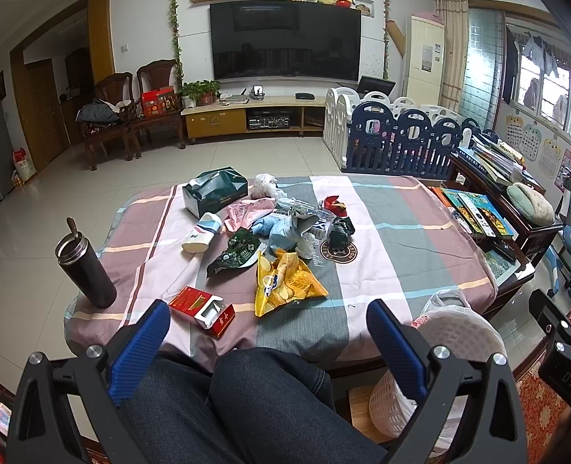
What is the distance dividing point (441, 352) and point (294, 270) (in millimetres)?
369

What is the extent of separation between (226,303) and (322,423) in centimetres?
26.4

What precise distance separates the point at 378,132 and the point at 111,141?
297.5 cm

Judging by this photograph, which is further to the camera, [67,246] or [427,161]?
[427,161]

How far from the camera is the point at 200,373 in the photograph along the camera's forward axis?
0.309m

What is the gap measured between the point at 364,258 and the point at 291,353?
0.839 feet

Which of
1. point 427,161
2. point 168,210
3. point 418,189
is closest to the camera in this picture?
point 168,210

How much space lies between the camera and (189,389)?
249 millimetres

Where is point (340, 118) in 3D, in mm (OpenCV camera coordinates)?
(458, -916, 1763)

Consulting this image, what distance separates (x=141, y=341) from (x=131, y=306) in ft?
1.287

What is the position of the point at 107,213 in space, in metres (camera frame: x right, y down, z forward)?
(-1.348, -0.148, 1.458)

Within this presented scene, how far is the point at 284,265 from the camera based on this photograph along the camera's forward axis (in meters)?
0.396

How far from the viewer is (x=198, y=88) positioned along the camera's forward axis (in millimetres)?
2004

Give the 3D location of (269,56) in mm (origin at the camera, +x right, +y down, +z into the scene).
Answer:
(-134, -1924, 2131)

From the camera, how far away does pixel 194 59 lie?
6.671ft

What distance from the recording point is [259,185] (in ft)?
2.040

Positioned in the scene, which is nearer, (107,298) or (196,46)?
(107,298)

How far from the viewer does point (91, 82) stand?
6.625 feet

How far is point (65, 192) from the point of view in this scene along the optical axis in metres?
1.732

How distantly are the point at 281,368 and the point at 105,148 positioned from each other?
3213 millimetres

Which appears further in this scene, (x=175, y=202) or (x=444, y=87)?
(x=444, y=87)

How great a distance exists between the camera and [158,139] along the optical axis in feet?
8.135

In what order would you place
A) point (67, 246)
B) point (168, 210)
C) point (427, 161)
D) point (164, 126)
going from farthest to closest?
1. point (164, 126)
2. point (427, 161)
3. point (168, 210)
4. point (67, 246)
